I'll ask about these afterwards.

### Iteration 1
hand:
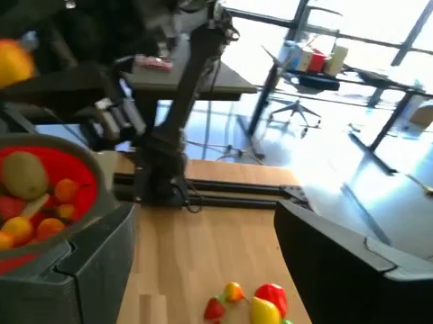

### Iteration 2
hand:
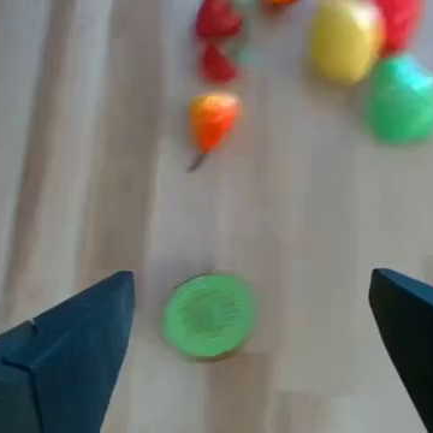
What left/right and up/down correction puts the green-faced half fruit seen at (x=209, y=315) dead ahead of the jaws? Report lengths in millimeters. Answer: Left: 17 mm and down: 65 mm.
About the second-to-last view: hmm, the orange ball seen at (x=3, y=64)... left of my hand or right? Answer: Left.
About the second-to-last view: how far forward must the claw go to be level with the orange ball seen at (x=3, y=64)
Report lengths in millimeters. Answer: 93 mm.
